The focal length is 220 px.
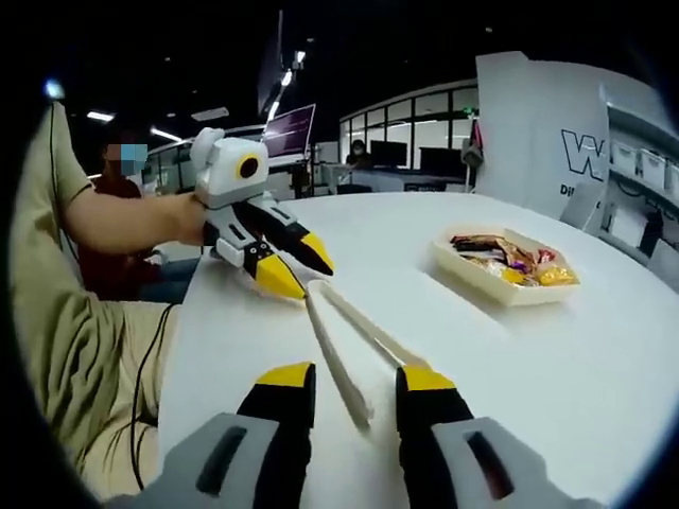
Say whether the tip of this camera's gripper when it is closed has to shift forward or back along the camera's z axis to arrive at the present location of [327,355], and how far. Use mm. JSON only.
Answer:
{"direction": "forward", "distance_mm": 19}

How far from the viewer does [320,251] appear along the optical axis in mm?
226

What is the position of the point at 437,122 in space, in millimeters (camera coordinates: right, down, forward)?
(1501, -2541, 3178)

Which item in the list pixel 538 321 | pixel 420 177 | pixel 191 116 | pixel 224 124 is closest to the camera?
pixel 538 321

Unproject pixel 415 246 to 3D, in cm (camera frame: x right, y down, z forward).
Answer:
(9.4, -2.9, 33.0)

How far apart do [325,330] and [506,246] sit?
0.220 m

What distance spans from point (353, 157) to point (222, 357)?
132.50 inches

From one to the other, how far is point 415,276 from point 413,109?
4.581 metres

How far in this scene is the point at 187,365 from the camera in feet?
0.400

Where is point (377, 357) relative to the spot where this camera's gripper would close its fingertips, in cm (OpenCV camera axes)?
(0.5, 0.9, 1.8)

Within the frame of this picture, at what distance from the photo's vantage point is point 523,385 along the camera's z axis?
0.105 meters

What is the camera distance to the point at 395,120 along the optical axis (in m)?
3.952

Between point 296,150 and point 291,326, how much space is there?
84.7cm

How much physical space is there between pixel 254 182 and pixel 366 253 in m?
0.170

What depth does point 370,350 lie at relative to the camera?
15.1 centimetres

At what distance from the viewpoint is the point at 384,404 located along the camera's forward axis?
0.366 feet

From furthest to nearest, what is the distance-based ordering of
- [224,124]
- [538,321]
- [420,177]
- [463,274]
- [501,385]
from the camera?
1. [224,124]
2. [420,177]
3. [463,274]
4. [538,321]
5. [501,385]

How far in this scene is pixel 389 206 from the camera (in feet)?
1.965

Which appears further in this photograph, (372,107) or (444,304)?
(372,107)

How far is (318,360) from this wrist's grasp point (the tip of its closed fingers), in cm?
4.0

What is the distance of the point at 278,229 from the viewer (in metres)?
0.226

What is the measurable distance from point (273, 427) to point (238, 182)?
8.41 inches

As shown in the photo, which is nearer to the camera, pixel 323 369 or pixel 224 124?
pixel 323 369

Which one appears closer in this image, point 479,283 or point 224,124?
point 479,283

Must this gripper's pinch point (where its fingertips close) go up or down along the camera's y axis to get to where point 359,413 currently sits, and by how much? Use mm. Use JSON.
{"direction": "down", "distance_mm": 28}

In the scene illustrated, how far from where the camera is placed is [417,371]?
0.096 m

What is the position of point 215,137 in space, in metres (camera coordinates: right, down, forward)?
(-0.138, -0.129, 0.167)
